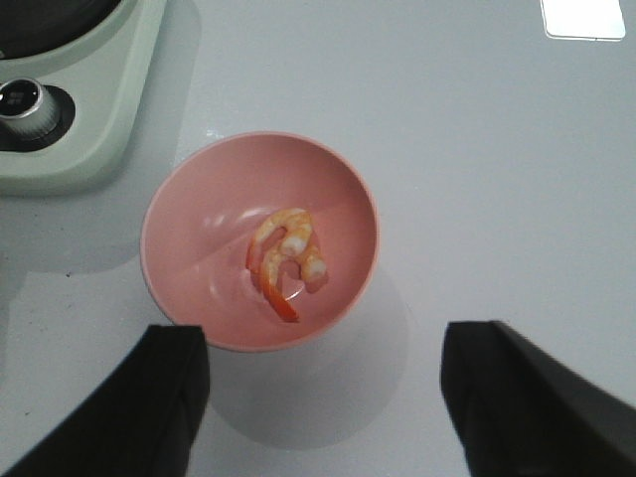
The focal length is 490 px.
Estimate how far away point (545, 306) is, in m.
0.320
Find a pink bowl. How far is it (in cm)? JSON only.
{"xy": [204, 214], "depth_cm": 31.8}
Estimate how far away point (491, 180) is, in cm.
36.2
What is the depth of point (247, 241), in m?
0.333
